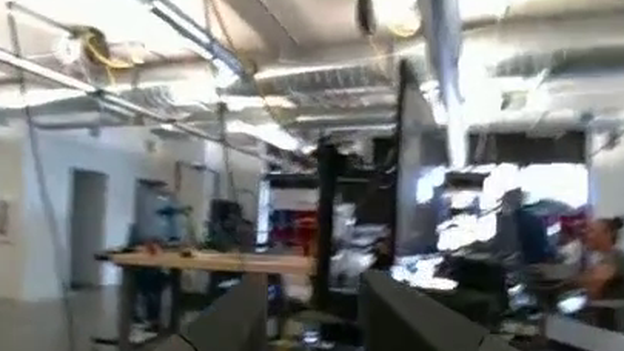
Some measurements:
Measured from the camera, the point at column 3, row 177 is 476 cm away.
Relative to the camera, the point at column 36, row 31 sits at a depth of 392 cm.
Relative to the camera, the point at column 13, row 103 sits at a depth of 489 cm.
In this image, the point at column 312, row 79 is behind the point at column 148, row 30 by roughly 62 cm.
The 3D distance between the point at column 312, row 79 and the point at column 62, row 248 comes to 304 cm.
